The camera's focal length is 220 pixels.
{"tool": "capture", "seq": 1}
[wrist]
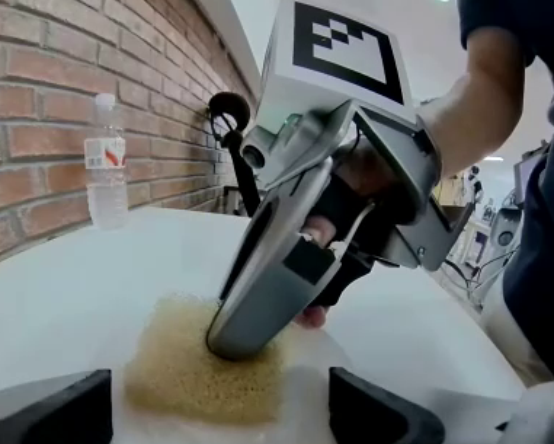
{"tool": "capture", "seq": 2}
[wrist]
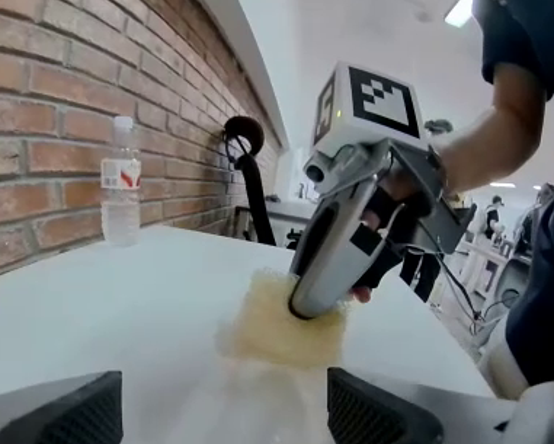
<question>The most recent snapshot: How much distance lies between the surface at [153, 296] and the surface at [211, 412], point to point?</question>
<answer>153 millimetres.</answer>
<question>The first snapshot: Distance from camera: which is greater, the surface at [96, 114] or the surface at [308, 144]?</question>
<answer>The surface at [96, 114].</answer>
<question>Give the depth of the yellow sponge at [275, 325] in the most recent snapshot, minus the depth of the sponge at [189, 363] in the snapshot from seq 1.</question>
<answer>41 millimetres.</answer>
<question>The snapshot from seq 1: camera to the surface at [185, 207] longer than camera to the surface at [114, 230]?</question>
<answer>Yes.</answer>
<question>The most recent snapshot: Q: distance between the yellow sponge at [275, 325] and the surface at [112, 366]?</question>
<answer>124 millimetres.</answer>
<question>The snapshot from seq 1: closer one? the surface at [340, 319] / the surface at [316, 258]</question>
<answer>The surface at [316, 258].</answer>
